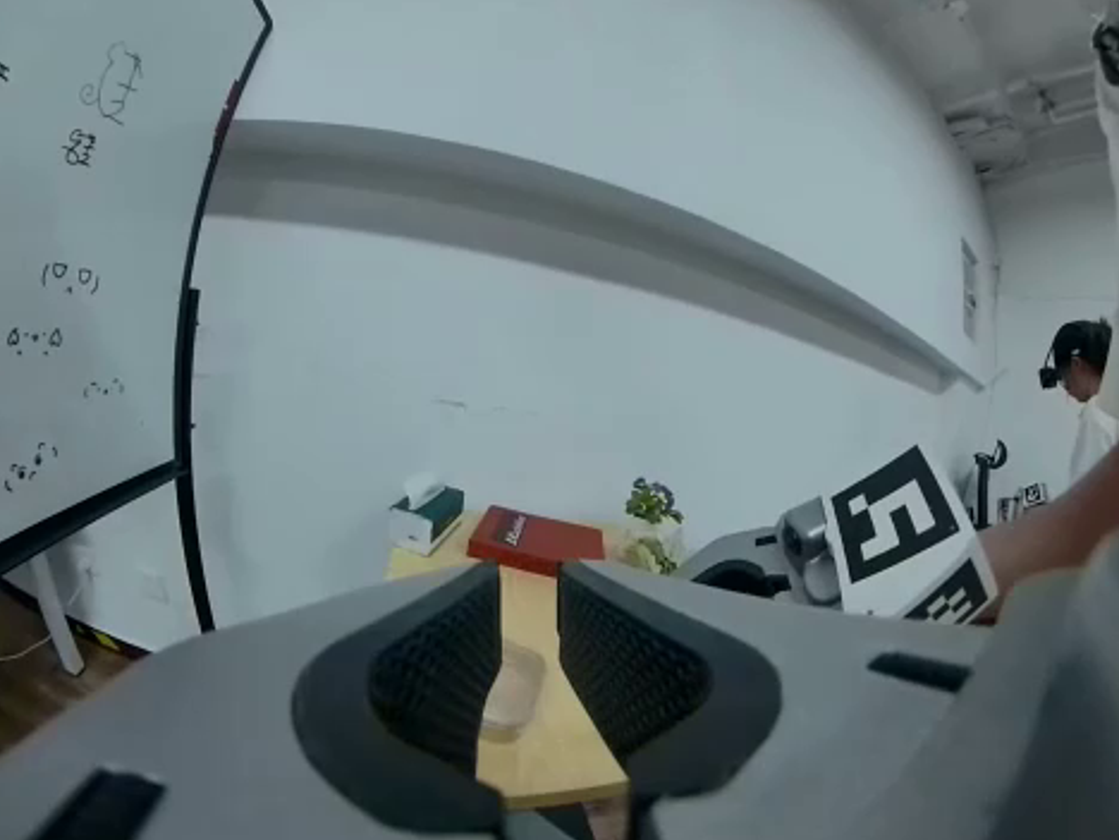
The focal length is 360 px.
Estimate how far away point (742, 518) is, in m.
1.012
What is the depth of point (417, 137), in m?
0.554
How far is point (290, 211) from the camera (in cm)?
64.9
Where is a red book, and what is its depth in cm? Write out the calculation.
Location: (524, 542)
Edges: (476, 531), (604, 559)
Size in the image = √((604 - 476)² + (559 - 531)²) = 131 px
True size ≈ 24.3 cm
Depth = focal length × true size / size in the image = 360 × 24.3 / 131 = 66.8 cm
